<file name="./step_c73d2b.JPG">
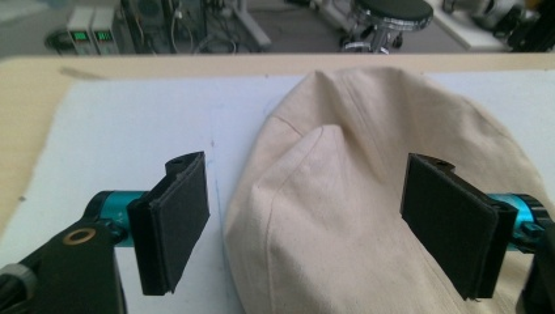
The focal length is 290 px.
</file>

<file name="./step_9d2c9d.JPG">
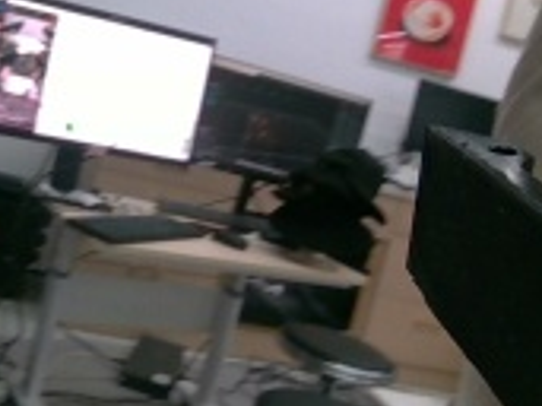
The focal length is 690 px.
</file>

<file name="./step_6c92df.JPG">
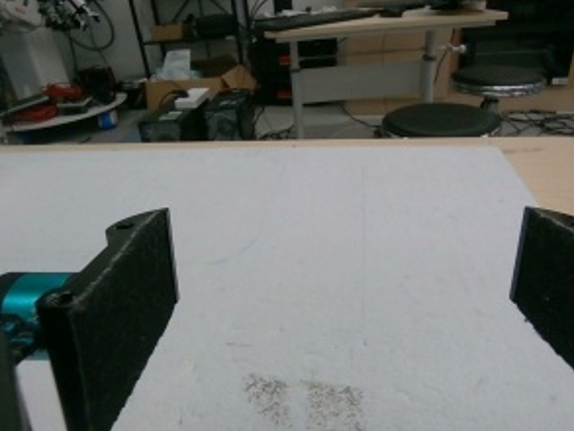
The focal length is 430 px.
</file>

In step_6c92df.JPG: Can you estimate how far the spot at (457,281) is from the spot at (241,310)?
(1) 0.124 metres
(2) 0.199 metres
(1)

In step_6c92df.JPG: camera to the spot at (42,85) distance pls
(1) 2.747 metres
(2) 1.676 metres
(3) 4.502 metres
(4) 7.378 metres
(1)

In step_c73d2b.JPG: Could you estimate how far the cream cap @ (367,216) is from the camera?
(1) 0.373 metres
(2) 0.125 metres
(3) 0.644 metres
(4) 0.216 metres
(4)

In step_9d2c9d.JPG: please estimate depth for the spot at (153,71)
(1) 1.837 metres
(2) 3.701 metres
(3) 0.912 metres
(1)

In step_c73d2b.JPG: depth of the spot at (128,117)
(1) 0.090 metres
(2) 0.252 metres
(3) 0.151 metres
(2)

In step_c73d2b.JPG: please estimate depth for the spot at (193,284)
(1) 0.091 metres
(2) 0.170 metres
(2)

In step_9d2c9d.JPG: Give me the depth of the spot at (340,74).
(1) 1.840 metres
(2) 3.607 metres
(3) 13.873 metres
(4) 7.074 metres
(2)

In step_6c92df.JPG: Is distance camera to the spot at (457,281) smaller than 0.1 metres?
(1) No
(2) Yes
(1)

